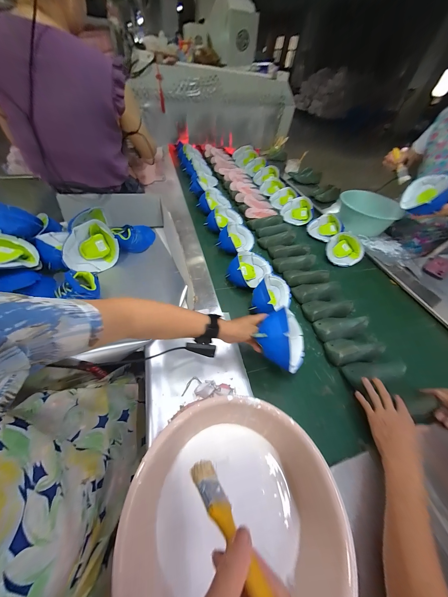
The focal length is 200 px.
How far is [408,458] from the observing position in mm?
387

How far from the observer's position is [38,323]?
206mm

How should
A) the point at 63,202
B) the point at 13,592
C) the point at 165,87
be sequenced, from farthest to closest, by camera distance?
the point at 165,87 → the point at 63,202 → the point at 13,592

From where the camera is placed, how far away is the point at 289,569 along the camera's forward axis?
29.7 cm

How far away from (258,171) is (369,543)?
1789 mm

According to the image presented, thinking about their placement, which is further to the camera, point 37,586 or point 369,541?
point 369,541

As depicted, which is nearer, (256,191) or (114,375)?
(114,375)

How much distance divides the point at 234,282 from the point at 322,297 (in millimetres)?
345

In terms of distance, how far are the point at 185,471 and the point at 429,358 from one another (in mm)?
822

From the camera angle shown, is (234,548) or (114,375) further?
(114,375)

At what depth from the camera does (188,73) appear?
1.337 metres

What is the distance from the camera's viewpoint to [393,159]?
3.057 feet

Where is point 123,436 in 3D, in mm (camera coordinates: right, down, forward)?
(-240, 329, 470)

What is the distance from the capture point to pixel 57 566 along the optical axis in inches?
7.92

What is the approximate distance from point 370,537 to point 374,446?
156 mm

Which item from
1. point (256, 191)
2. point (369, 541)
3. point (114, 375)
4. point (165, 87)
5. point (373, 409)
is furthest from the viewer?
point (165, 87)

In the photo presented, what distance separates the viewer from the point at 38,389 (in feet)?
1.458

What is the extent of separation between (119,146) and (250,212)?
2.107 feet

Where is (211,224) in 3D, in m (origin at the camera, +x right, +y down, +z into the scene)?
(-0.060, -0.365, 0.971)

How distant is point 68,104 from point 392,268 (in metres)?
1.426

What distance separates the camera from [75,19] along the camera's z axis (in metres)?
0.671

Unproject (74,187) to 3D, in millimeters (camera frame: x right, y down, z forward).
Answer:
(-573, -427, 759)

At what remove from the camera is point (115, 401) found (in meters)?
0.499
